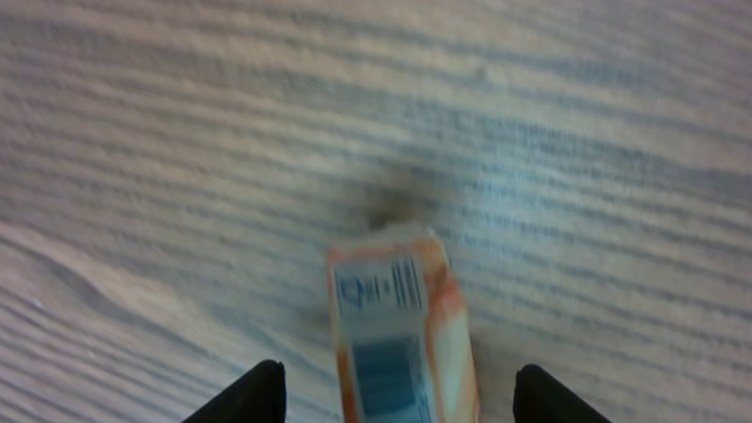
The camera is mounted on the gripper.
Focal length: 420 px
> Please state the horizontal and vertical adjustment that aligns the gripper's axis with the Pantree snack pouch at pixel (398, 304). In mm, please.
left by 1mm / up by 26mm
> distance camera the Pantree snack pouch
In mm, please.
78mm
